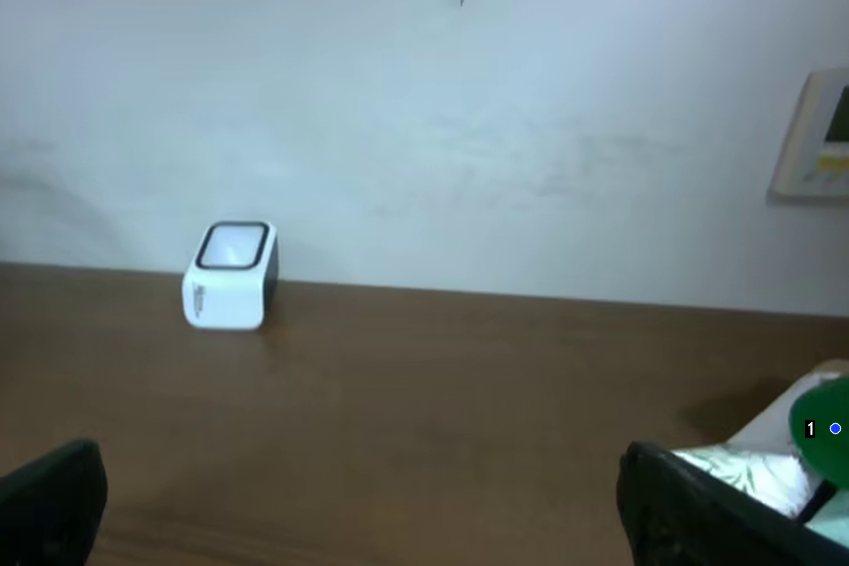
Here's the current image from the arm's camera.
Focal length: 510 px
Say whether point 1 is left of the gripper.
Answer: No
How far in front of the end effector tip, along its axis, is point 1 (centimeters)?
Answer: 18.0 centimeters from the fingertips.
